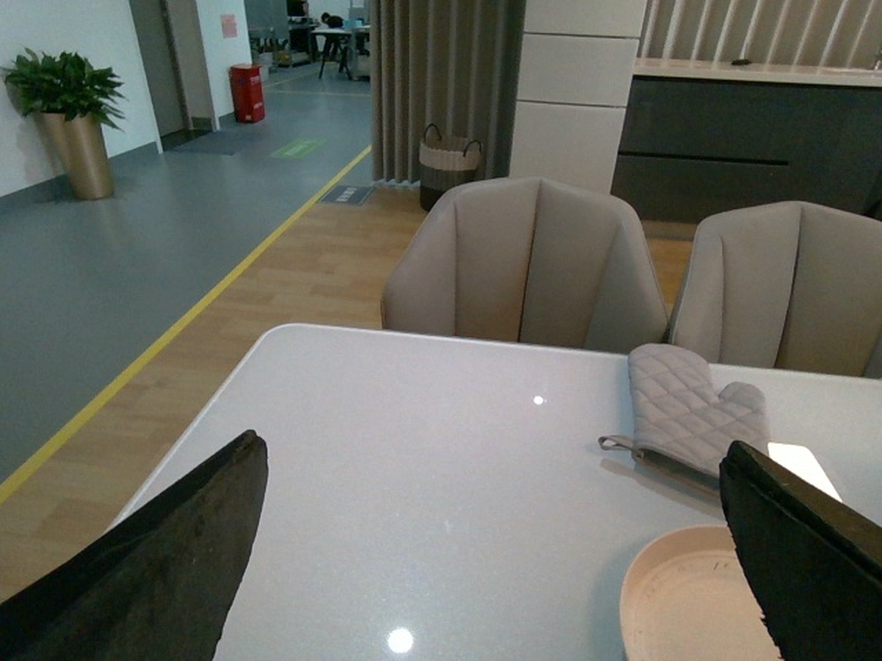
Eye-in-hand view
The plate near (691, 606) sideways from the fingers: how far? (Unit: centimetres) Format: JSON Use signs: + is right. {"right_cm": 19.2}
Along the gripper's axis, how far is the plate near (691, 606) ahead of the jaws? (Unit: centimetres) Format: JSON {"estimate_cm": 19.3}
Tool frame: the plate near (691, 606)'s up/down offset from the tool axis? (Unit: centimetres) Format: JSON Count down as positive. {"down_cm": 33.5}
